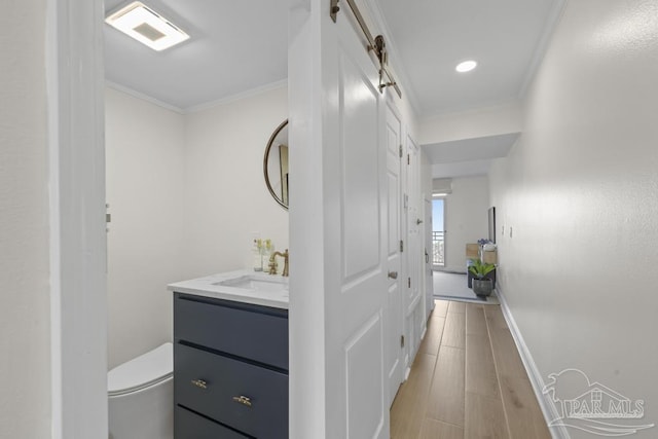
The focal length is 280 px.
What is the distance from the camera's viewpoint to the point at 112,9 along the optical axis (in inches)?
53.8

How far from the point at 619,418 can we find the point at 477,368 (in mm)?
1484

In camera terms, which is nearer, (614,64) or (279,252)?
(614,64)

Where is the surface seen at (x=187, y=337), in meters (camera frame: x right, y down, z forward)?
(-0.75, 0.62, 1.47)

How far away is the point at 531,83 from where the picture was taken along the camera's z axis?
2229 mm

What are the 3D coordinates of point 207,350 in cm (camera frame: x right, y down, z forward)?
(-62, 66, 142)

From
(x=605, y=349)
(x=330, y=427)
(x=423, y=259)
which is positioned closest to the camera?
(x=330, y=427)

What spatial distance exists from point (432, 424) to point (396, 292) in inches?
31.8

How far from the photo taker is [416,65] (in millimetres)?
2080

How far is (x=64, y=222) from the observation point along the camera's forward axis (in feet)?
1.16

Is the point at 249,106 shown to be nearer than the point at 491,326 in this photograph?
Yes

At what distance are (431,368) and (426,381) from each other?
0.77 feet

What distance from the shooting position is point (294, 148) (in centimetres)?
91

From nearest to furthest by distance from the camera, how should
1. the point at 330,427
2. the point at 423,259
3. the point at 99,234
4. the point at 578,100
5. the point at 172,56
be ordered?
the point at 99,234, the point at 330,427, the point at 578,100, the point at 172,56, the point at 423,259

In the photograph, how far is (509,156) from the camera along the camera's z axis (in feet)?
11.2

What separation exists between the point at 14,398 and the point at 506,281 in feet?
15.0

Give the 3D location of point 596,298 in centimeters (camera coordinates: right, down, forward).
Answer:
(111, 33, 115)

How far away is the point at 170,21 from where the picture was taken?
144 cm

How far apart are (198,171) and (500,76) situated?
262 centimetres

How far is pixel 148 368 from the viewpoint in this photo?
176 centimetres

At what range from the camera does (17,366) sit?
32cm

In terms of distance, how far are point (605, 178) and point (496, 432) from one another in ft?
5.01

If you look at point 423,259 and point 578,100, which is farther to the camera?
point 423,259
